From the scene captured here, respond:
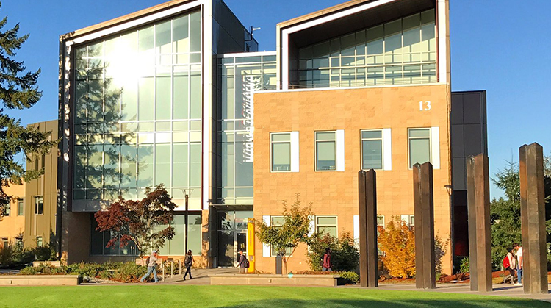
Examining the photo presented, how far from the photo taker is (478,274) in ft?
83.5

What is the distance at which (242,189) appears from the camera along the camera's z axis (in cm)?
4685

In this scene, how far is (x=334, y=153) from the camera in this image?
3900 centimetres

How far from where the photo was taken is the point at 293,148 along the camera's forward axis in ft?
129

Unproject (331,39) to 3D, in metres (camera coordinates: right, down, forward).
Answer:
(3.42, -7.00, 45.22)

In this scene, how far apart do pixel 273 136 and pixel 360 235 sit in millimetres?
12400

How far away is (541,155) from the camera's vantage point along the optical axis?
77.5 feet

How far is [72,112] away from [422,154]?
23.6m

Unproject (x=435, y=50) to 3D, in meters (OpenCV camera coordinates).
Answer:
(9.27, -6.01, 43.23)

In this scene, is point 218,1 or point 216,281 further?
point 218,1

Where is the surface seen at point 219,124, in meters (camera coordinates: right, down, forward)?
(-3.63, -1.90, 47.44)

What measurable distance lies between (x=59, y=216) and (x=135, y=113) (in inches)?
344

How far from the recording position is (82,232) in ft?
162

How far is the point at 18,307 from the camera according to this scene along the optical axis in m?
18.1

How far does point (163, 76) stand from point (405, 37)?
15.6 metres

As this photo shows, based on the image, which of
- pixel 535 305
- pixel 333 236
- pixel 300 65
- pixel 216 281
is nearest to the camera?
pixel 535 305

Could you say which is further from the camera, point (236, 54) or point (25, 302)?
point (236, 54)

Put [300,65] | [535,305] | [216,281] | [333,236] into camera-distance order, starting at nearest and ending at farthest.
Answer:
[535,305], [216,281], [333,236], [300,65]

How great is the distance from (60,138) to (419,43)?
22.3 m

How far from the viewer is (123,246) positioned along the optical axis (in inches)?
1661

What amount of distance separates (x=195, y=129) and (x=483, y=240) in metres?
25.6

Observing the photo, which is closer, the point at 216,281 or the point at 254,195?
the point at 216,281

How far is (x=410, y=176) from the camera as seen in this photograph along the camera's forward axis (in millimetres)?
38030
